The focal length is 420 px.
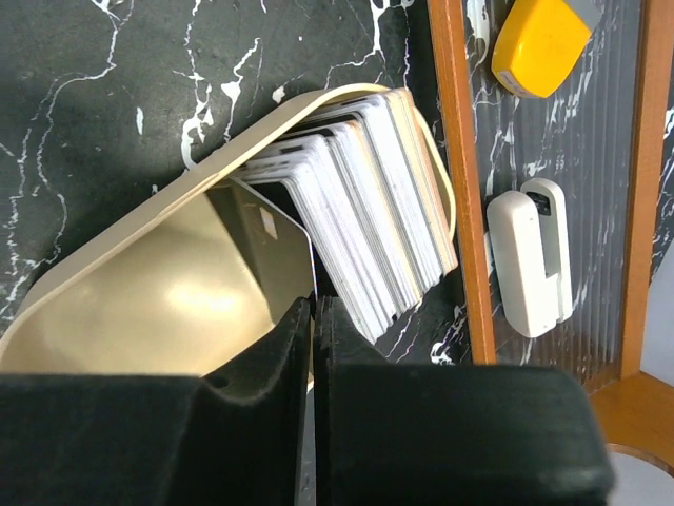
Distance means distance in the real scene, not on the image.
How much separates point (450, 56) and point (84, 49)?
0.15m

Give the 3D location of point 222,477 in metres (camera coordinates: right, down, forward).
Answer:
(-0.012, 0.024, 0.044)

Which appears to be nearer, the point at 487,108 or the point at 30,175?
the point at 30,175

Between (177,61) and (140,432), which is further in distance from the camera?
(177,61)

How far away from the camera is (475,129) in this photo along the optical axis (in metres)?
0.24

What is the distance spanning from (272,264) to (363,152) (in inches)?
2.44

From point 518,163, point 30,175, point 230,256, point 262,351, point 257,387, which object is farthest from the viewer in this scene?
point 518,163

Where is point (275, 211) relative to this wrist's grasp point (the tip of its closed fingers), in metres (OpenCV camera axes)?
(-0.015, -0.033, 0.002)

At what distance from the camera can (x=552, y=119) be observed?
0.27 metres

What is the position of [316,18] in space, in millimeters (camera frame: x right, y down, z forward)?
(-9, -106, 183)

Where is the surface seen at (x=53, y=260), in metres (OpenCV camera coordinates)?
(-0.114, 0.002, 0.164)

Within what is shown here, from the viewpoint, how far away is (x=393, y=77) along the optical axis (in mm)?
209

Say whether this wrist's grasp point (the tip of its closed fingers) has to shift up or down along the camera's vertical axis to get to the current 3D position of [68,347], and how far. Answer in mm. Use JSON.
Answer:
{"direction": "down", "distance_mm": 21}

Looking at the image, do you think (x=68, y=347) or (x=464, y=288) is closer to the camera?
(x=68, y=347)

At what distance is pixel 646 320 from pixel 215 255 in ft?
1.38

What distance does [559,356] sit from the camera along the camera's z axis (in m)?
0.36

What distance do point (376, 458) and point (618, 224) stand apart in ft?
1.23

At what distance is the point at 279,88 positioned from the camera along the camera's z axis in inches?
7.27

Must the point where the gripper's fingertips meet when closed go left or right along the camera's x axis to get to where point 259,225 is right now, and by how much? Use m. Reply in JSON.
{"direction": "left", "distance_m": 0.023}

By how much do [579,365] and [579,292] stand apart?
3.12 inches

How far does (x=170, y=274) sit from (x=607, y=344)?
0.39m

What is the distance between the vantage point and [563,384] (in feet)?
0.11

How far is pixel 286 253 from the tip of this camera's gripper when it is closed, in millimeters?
26

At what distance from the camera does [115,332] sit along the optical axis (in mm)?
178

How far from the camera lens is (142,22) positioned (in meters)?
0.15

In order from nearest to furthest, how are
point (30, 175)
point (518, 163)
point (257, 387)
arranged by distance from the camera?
point (257, 387)
point (30, 175)
point (518, 163)

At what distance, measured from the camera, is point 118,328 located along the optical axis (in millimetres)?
178
